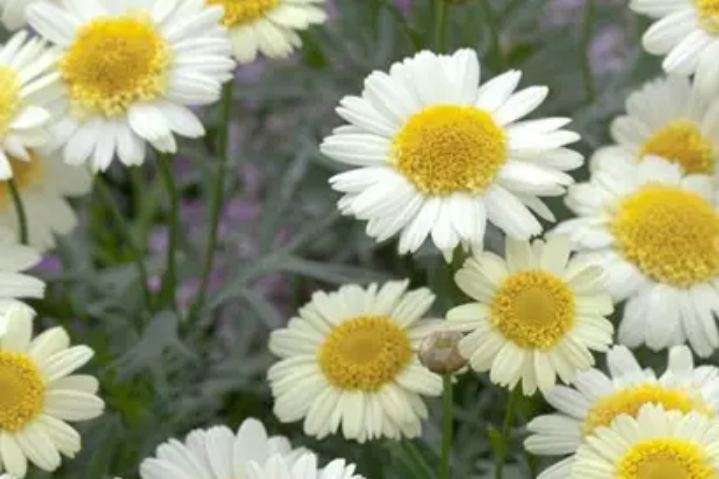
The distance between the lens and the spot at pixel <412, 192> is 450 millimetres.
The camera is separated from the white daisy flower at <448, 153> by 450 millimetres.
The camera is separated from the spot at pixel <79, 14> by 490 millimetres.
